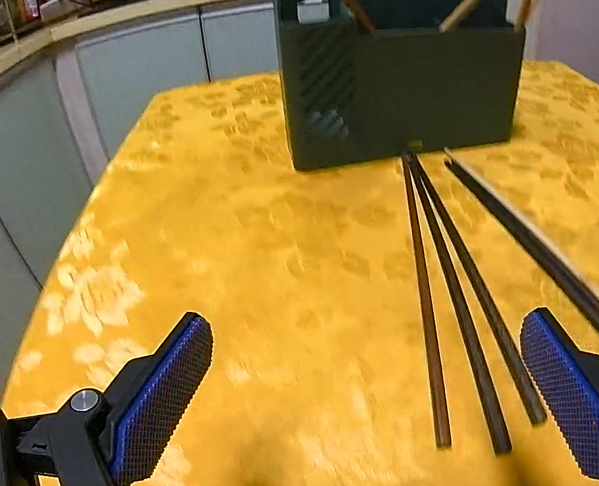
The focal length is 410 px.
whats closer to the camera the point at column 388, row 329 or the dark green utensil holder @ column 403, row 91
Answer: The point at column 388, row 329.
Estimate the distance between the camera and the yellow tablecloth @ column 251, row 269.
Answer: 25.7cm.
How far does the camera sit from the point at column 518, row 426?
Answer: 15.4cm.
